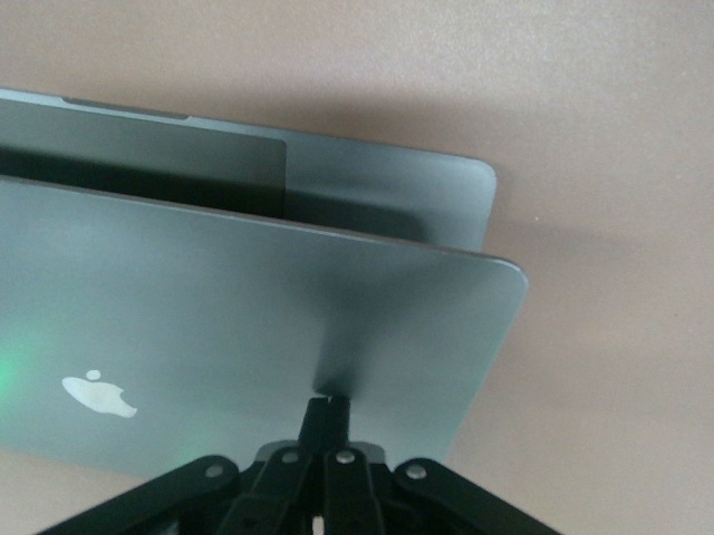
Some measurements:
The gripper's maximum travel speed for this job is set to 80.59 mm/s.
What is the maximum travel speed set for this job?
80.59 mm/s
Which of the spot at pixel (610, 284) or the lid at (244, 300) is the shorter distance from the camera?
lid at (244, 300)
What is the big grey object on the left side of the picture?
It is a partly open laptop.
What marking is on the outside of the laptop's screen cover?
A white apple logo
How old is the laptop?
Can't tell from the photo.
